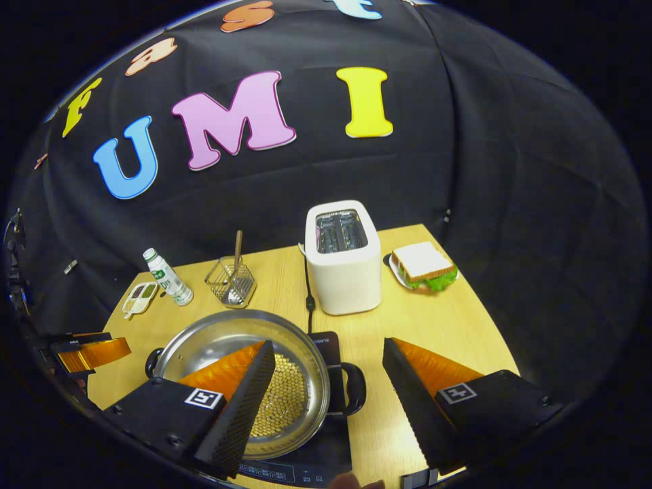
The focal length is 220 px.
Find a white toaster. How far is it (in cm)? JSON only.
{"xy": [341, 258], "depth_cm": 33.8}
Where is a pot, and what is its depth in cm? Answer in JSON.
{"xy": [216, 339], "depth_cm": 27.9}
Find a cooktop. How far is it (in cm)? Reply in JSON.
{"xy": [324, 341], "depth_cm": 33.2}
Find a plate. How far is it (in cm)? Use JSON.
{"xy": [399, 276], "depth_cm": 46.5}
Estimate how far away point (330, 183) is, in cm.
69.3
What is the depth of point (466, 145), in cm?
58.9
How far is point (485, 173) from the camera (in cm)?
58.1
